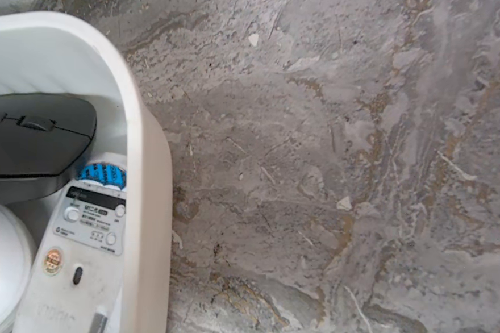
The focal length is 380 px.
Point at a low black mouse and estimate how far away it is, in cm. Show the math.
Position in the image: (9, 147)
Opposite edges: (5, 95), (10, 203)
Apparent size = sqrt((10 - 5)**2 + (203 - 95)**2) = 108 px
Physical size ~ 5.1 cm
Distance from the camera = focal length * physical size / apparent size = 380 * 5.1 / 108 = 17.9 cm
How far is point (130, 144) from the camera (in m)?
0.128
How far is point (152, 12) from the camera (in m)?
0.205
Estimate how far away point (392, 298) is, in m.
0.161
